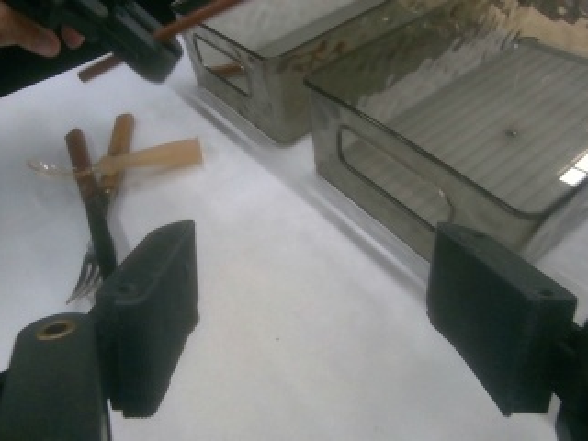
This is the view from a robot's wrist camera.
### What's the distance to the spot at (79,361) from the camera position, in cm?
About 5.7 cm.

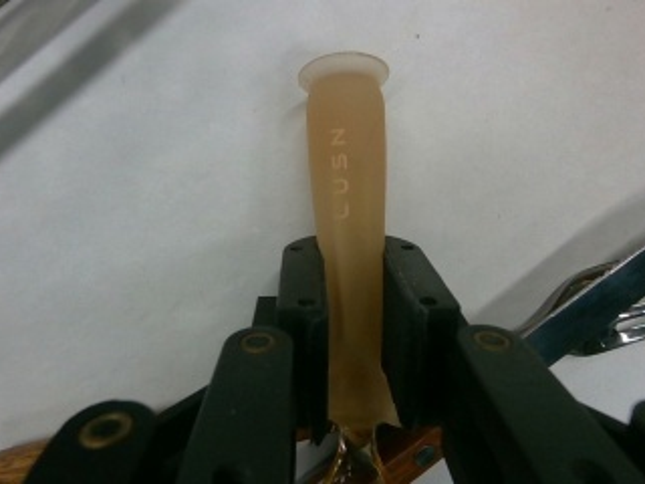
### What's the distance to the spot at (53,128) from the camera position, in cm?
About 10.2 cm.

